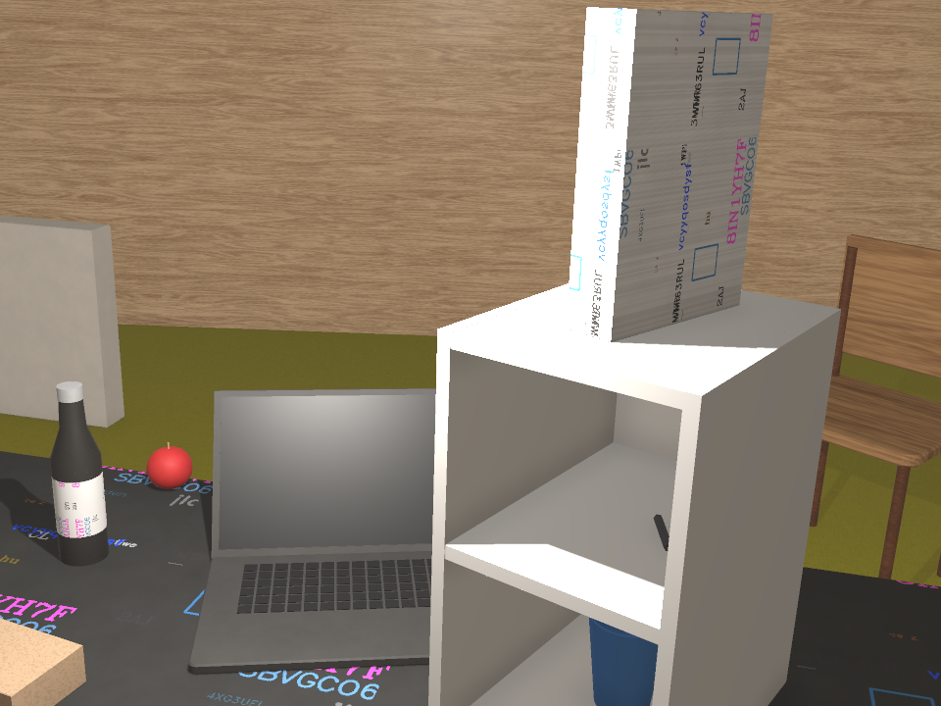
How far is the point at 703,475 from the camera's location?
0.81 m

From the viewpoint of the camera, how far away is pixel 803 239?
4528 mm

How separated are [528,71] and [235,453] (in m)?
3.27

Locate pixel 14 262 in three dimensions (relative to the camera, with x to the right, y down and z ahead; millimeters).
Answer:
(-1492, -297, 3468)

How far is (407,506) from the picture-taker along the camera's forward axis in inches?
54.49

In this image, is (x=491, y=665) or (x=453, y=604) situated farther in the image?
(x=491, y=665)

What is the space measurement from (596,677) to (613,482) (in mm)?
196

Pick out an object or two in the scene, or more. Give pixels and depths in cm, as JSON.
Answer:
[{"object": "laptop", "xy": [319, 530], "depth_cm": 136.4}, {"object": "bottle", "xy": [77, 483], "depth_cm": 130.0}]

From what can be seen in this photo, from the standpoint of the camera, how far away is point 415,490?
1389mm

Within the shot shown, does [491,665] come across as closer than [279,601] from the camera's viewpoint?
Yes

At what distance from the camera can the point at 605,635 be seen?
1.03 metres

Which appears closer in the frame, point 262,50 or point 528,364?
point 528,364

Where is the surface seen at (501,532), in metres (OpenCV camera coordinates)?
(0.029, 0.169, 0.996)

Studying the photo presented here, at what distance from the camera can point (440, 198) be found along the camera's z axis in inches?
177.19

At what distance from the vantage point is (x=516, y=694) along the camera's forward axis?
3.581ft

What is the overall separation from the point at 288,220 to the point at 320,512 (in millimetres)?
3317

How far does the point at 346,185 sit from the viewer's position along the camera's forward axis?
449.1 cm

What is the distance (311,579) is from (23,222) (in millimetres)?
2597
